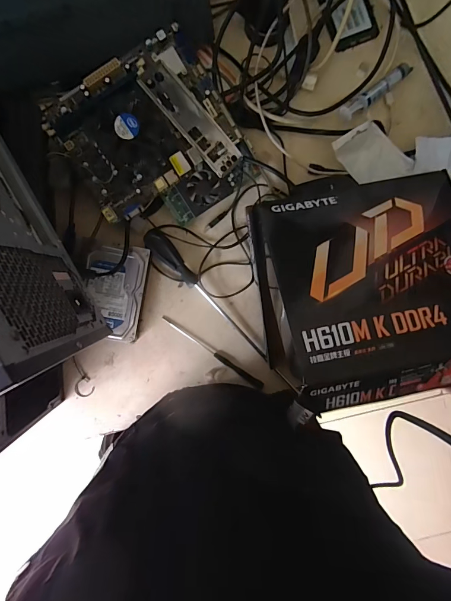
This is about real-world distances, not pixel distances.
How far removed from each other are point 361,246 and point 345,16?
0.910 feet

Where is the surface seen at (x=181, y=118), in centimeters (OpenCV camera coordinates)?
(-5.8, -23.8, 43.9)

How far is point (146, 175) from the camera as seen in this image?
463 millimetres

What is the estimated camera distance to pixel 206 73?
44.4cm

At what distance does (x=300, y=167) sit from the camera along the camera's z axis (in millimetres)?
508

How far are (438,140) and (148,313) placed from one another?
487mm

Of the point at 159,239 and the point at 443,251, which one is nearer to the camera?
the point at 443,251

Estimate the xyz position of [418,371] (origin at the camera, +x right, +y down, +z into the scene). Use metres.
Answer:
(0.210, 0.077, 0.367)

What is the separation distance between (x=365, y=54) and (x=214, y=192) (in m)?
0.30

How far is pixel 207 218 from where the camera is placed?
513 millimetres

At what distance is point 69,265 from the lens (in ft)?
1.10

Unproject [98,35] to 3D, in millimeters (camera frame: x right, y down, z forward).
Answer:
(-162, -339, 430)

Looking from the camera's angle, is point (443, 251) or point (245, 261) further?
point (245, 261)

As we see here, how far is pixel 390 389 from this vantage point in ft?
1.23

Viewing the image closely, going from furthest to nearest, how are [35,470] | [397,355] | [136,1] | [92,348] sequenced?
[35,470], [92,348], [136,1], [397,355]

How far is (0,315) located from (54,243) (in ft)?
0.51

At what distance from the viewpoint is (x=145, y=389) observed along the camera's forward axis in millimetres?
536

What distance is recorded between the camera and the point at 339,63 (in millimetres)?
495

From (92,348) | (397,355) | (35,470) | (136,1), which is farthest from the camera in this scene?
(35,470)

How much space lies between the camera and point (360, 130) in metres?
0.46

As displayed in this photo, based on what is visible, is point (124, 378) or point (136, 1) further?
point (124, 378)

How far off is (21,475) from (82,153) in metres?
1.91

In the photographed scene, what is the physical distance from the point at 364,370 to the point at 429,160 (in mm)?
329
